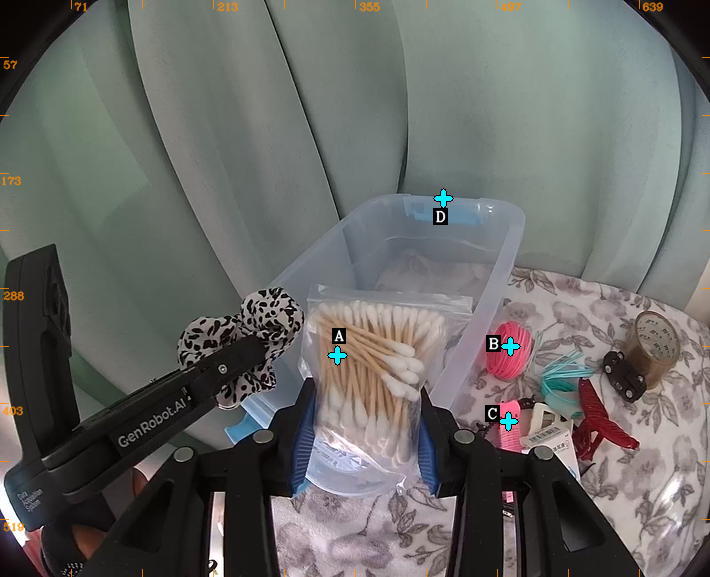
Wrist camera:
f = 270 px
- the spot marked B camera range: 253 millimetres
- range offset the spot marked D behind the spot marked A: 187 millimetres
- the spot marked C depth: 229 millimetres
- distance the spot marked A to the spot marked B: 222 millimetres
